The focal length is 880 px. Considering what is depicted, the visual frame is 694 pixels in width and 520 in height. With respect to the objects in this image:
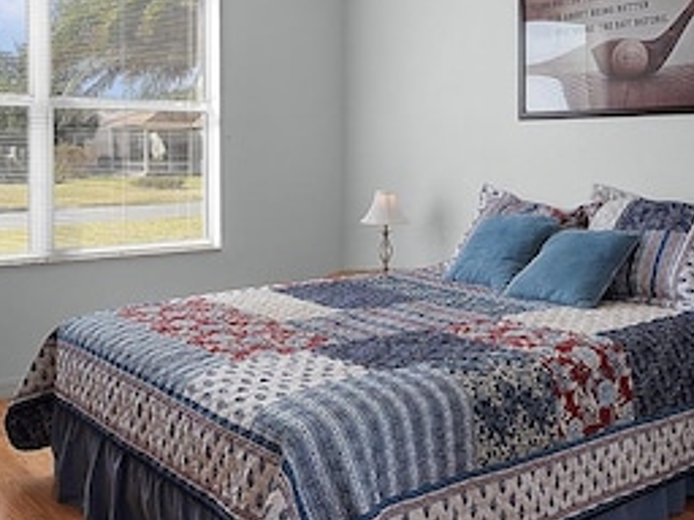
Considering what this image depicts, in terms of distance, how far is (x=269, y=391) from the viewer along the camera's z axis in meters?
2.37

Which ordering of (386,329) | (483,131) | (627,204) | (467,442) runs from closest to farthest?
(467,442)
(386,329)
(627,204)
(483,131)

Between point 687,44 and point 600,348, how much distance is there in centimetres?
151

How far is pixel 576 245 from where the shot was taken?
3501 mm

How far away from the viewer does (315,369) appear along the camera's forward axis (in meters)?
2.55

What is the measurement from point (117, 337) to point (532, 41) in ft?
8.03

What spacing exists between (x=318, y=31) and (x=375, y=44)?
38 centimetres

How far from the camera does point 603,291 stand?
3371 millimetres

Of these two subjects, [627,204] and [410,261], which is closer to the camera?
[627,204]

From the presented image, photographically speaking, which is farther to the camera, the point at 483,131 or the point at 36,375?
the point at 483,131

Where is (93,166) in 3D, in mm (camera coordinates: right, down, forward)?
(-1322, -502, 4604)

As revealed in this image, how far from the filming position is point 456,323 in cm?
310

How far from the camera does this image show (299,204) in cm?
534

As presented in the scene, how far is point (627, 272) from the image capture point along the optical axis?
11.5 ft

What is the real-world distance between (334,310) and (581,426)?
1.06 metres

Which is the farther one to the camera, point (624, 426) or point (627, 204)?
point (627, 204)

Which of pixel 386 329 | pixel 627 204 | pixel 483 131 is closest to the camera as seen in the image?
pixel 386 329

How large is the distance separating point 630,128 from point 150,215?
2577 mm

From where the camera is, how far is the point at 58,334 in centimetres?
325

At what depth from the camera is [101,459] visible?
2.94 meters

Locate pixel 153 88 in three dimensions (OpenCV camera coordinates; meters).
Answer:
(-1.05, -0.95, 4.74)

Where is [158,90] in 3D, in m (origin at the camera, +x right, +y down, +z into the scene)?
(-1.03, -0.94, 4.76)

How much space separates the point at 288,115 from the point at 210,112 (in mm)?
505
